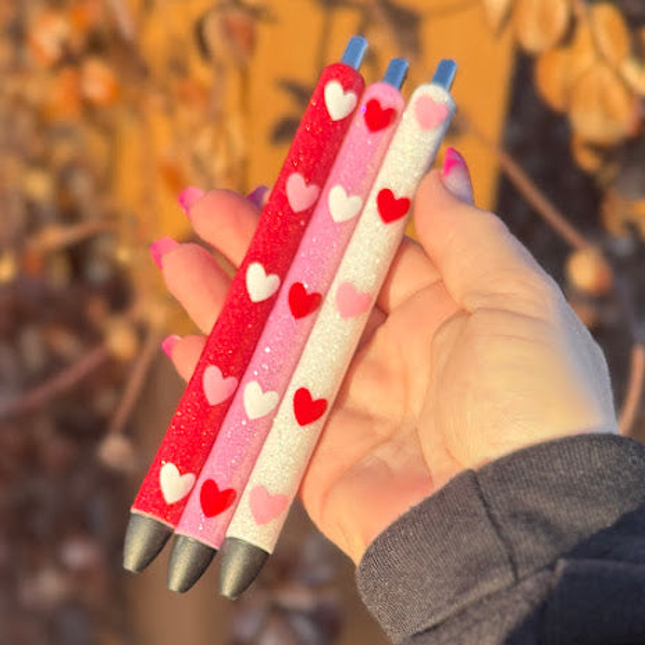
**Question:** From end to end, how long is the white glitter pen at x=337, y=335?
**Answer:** 14.0 centimetres

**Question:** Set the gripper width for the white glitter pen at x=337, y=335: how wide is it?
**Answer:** 1.1 centimetres

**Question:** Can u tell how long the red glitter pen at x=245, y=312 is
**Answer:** 14.1 centimetres

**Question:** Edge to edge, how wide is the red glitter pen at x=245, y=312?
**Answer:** 1.1 centimetres

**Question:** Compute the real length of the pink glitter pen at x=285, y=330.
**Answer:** 13.9 centimetres

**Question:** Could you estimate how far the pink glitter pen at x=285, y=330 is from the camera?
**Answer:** 33.3 centimetres

